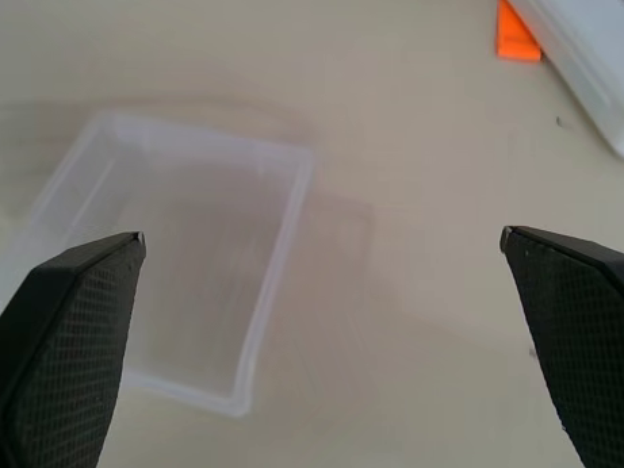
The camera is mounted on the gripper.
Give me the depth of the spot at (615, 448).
7 cm

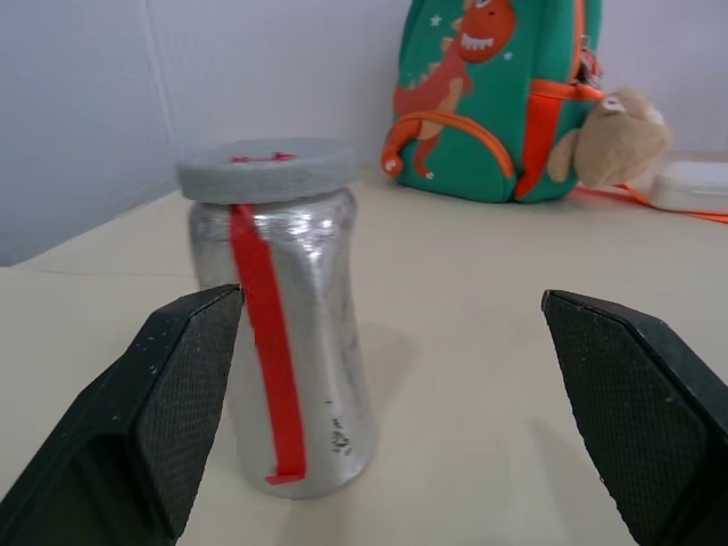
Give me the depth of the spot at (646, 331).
7 cm

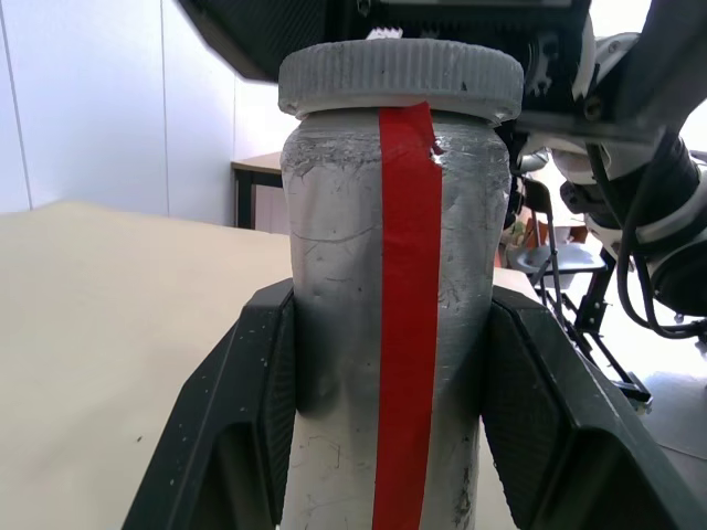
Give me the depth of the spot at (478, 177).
7 cm

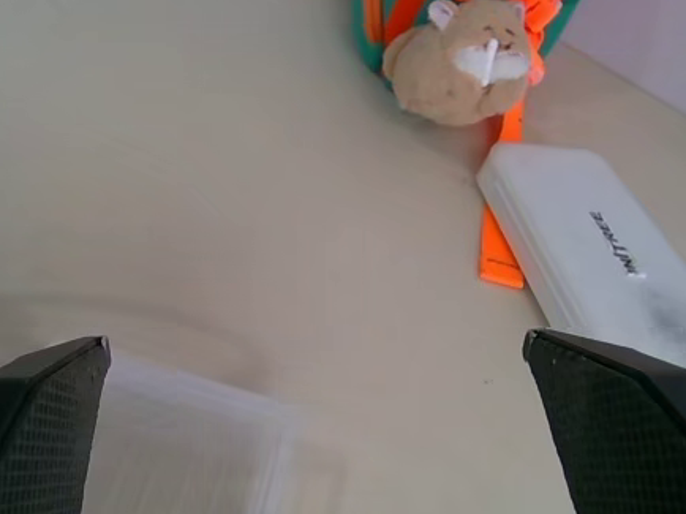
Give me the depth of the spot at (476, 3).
42 cm

